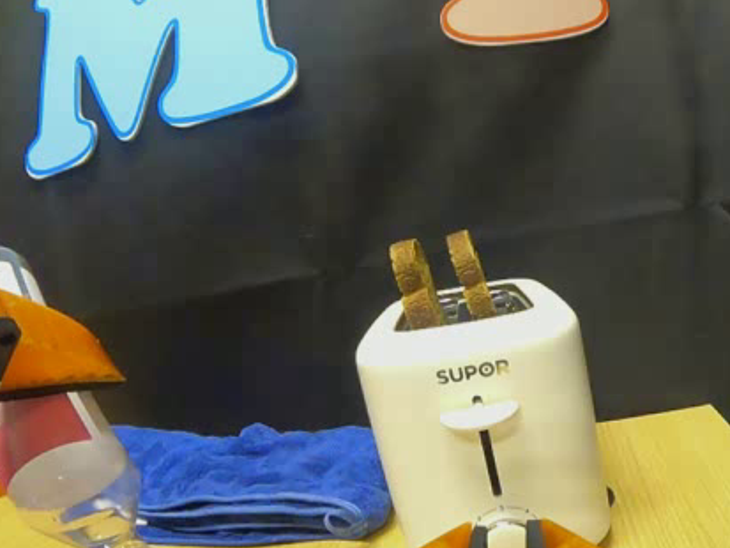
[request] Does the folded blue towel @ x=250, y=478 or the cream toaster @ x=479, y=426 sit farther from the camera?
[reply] The folded blue towel is the more distant one.
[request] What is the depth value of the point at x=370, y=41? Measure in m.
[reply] The depth is 0.483 m.
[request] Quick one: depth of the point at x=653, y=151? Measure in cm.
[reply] It's about 44.7 cm away.
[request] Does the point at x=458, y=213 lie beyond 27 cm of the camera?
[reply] yes
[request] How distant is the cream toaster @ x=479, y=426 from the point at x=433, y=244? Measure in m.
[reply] My estimate is 0.263 m.
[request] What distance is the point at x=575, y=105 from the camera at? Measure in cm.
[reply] 45.9 cm, roughly.
